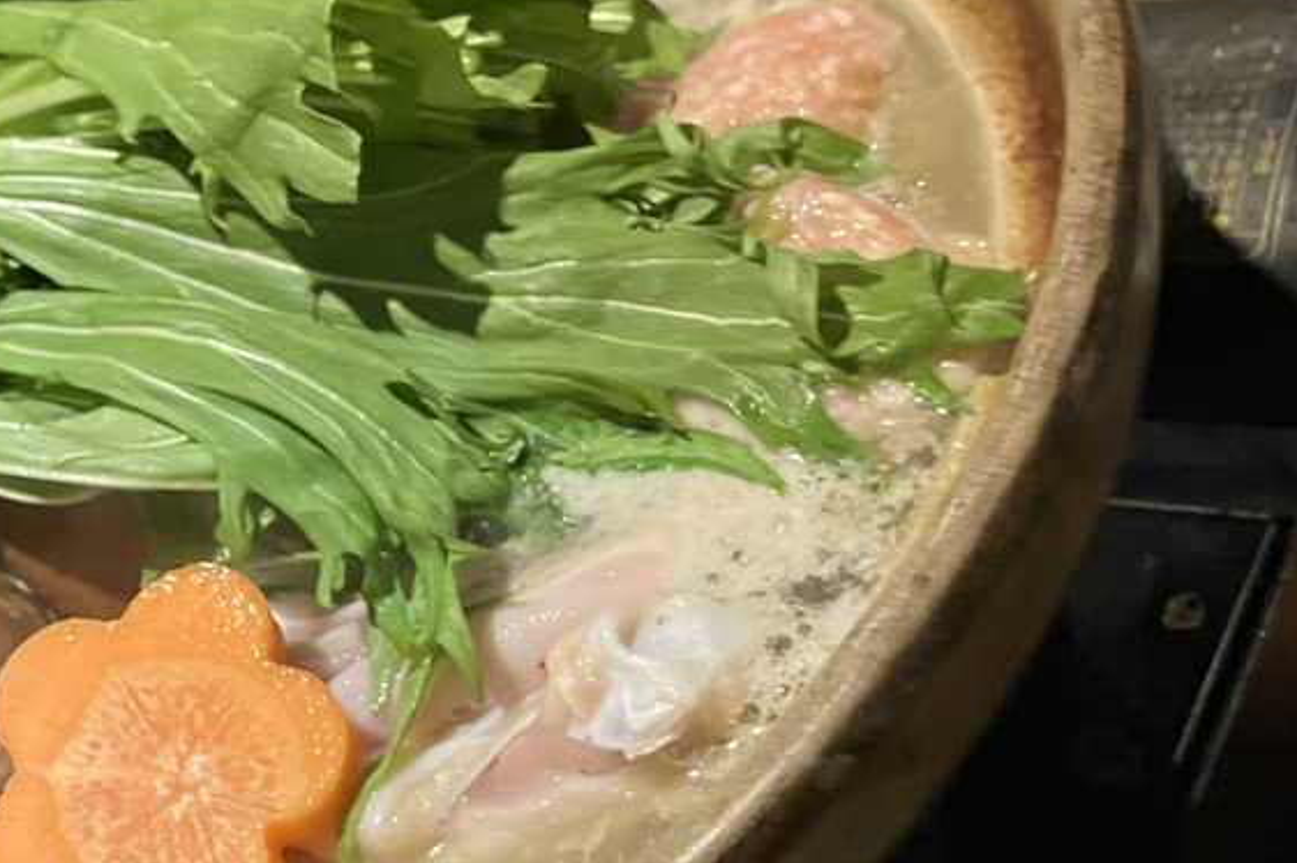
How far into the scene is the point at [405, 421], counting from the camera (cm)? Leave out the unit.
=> 35.3
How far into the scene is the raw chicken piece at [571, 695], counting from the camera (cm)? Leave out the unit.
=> 32.8
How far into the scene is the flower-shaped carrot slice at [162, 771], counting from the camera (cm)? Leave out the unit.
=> 33.3
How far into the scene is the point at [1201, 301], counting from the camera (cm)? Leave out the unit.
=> 37.9
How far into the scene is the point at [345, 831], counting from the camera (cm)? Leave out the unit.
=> 33.9
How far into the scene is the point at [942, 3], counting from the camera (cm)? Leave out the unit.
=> 37.6
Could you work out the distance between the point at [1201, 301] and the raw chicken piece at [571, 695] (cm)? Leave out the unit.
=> 11.9
